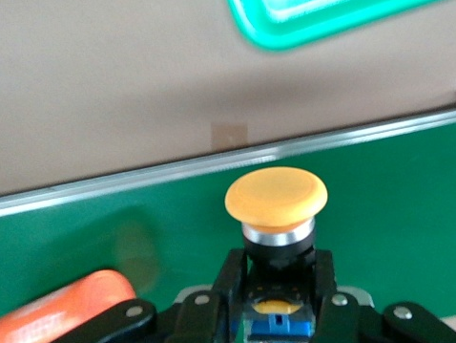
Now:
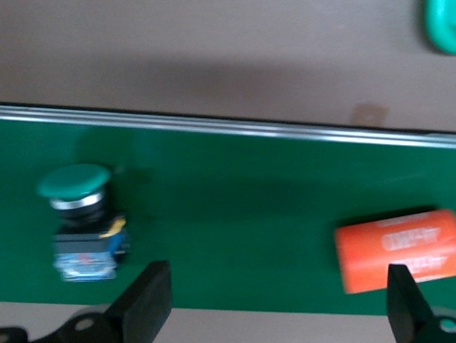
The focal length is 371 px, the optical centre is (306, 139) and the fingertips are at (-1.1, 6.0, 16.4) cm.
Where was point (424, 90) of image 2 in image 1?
[277, 94]
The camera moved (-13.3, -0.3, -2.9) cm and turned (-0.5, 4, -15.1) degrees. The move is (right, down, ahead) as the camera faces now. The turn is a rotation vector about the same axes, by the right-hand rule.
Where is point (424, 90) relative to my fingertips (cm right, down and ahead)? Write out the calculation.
Same point in image 1: (277, 94)
Lens distortion: small
Without the rotation = (277, 94) rotated by (0.5, -4, 15.1) degrees = (264, 81)
Shift in x = 264 - 424 = -160 px
Pixels from centre = 264 - 306 = -42 px
Depth = (focal length × move right - pixels from centre × move ahead) / shift = (371 × (-13.3) - (-42) × (-2.9)) / (-160) = (-4934.3 - 121.8) / (-160) = -5056.1 / (-160) = 31.6 cm
Right of the camera = (x - centre x) × depth / focal length = (424 - 306) × 31.6 / 371 = 10.1 cm
Down from the camera = (y - centre y) × depth / focal length = (90 - 139) × 31.6 / 371 = -4.2 cm
Offset = (right, down, depth) - fingertips = (10.1, -4.2, 31.6) - (-1.1, 6.0, 16.4) = (11.2, -10.2, 15.2) cm
Between the fingers? no
